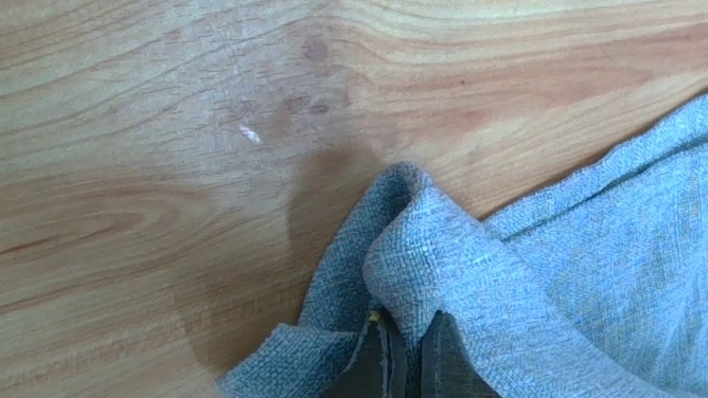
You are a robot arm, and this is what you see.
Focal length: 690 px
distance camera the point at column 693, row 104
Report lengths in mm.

Around 199 mm

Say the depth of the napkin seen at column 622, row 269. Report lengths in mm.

Around 198 mm

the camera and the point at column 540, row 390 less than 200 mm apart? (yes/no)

Yes

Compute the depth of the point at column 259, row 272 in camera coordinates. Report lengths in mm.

Around 144 mm

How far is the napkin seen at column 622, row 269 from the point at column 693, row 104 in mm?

Around 54 mm

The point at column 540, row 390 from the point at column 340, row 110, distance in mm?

Around 79 mm

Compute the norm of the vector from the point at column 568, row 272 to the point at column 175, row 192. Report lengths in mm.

Around 110 mm

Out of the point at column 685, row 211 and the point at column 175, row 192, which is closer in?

The point at column 175, row 192

